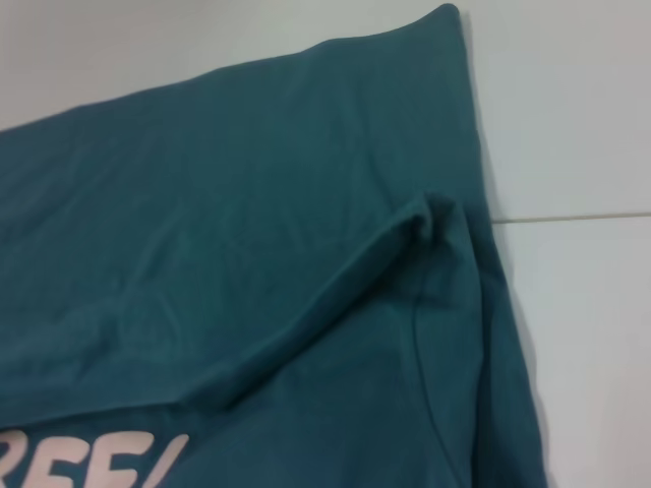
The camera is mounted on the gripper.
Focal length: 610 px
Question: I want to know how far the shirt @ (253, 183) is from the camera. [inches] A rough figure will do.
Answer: Roughly 18 in from the viewpoint.

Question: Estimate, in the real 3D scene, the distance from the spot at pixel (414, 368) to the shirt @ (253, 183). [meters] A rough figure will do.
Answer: 0.20 m or so.

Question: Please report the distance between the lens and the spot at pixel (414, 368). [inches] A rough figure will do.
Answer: It's 12 in away.

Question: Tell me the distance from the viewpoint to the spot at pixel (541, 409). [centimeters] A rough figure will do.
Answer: 28 cm, roughly.

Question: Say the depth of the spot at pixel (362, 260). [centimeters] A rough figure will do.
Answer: I'd estimate 36 cm.

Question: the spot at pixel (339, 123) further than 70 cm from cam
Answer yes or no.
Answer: no

